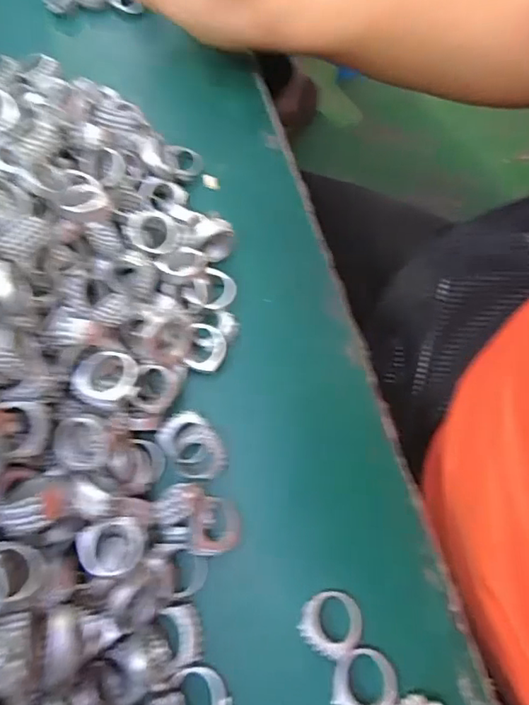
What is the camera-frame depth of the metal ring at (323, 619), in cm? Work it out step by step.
Opposite edges: (332, 589), (332, 661)
Real size across the line of sight ~ 3.1 cm
Apparent size = 661 - 589 = 72 px
Focal length ~ 540 px
Distance = focal length * real size / apparent size = 540 * 3.1 / 72 = 23.2 cm
